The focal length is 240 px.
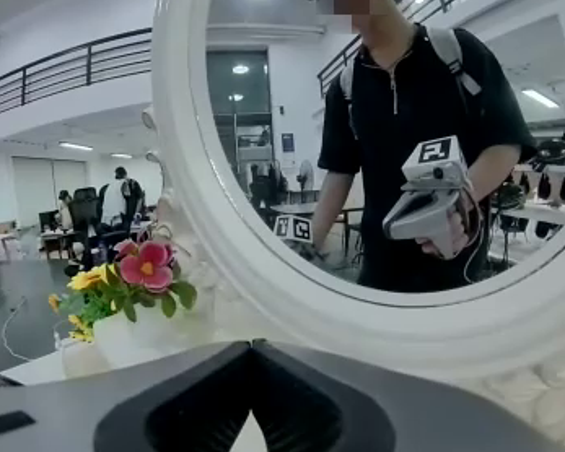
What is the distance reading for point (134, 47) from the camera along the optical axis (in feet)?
9.383

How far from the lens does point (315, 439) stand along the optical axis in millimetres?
64

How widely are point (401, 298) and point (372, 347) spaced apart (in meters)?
0.051

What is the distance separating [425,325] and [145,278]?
0.886 feet

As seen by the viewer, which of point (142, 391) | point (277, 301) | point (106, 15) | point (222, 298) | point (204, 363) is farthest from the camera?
point (106, 15)

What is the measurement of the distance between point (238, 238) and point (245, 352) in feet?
0.567

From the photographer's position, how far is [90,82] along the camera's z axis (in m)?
2.818

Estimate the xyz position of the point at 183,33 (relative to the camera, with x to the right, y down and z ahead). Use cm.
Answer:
(-13.0, -26.8, 27.0)

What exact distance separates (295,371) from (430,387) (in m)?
0.044

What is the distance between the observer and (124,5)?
2.672 meters

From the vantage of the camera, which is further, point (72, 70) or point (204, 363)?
point (72, 70)

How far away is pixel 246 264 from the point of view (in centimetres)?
24.4

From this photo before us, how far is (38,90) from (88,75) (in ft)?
3.375

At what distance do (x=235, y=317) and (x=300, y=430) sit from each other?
0.762ft

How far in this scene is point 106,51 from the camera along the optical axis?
2773 mm

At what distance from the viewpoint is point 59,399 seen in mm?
43

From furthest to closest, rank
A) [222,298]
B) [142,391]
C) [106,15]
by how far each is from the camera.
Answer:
[106,15] → [222,298] → [142,391]

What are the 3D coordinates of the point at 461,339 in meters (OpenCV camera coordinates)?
(0.130, 0.080, 0.152)

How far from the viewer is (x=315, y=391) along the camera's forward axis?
6.8cm

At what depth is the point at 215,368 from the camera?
0.260 feet

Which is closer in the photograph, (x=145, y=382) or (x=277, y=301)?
(x=145, y=382)

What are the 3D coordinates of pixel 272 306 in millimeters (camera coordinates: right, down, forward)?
(-9, 78, 234)

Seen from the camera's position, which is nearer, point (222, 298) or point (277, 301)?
point (277, 301)
